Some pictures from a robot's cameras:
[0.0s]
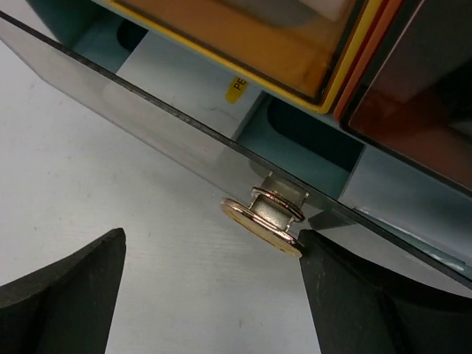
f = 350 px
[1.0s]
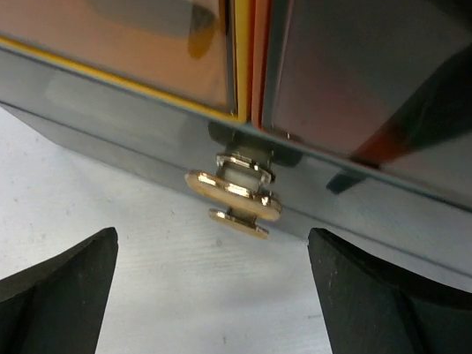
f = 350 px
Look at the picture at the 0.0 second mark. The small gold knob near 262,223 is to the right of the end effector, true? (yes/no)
yes

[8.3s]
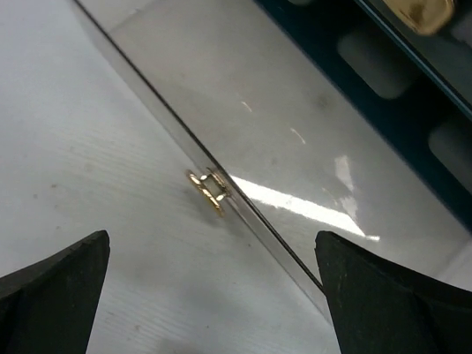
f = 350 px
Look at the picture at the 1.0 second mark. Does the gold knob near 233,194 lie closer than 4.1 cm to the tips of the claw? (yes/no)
yes

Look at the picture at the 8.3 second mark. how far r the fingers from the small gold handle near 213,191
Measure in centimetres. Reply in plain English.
Measured from the fingertips, the small gold handle near 213,191 is 8.2 cm away.

